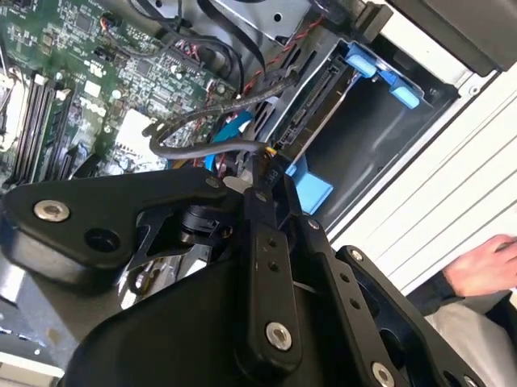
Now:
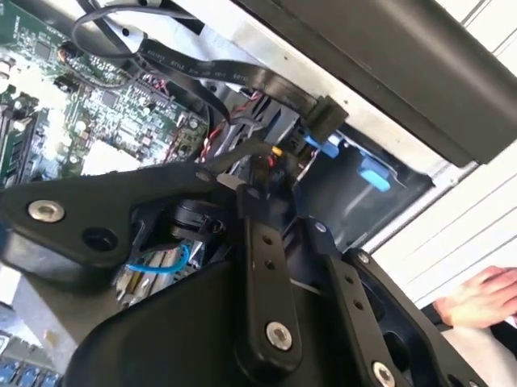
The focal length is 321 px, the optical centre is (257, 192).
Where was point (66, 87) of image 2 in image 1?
[105, 56]
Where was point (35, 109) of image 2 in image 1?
[74, 80]
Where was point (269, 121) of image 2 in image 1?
[305, 61]
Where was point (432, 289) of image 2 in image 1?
[447, 252]
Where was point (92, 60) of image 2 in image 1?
[128, 30]
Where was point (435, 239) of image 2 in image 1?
[448, 200]
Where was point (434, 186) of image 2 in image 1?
[459, 97]
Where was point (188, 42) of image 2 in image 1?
out of view
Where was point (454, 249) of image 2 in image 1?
[467, 209]
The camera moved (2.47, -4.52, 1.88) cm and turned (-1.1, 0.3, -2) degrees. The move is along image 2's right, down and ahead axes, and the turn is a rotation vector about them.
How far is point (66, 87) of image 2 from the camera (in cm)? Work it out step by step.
Match in image 1: (105, 56)
Lens distortion: small
With the camera's turn undone = (105, 56) rotated by (1.1, -0.3, 2) degrees = (107, 43)
Disparity in y = 43 − 87 = -44 px
Pixels from centre = 43 − 192 = -149 px
Depth = (focal length × move down − pixels from centre × move ahead) / disparity = (321 × (-4.52) − (-149) × 1.88) / (-44) = (-1450.92 − (-280.12)) / (-44) = -1170.8 / (-44) = 26.6 cm
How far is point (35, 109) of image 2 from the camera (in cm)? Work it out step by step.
Match in image 1: (74, 80)
Lens distortion: small
With the camera's turn undone = (74, 80) rotated by (1.1, -0.3, 2) degrees = (75, 66)
Disparity in y = 66 − 109 = -43 px
Pixels from centre = 66 − 192 = -126 px
Depth = (focal length × move down − pixels from centre × move ahead) / disparity = (321 × (-4.52) − (-126) × 1.88) / (-43) = (-1450.92 − (-236.88)) / (-43) = -1214.04 / (-43) = 28.2 cm
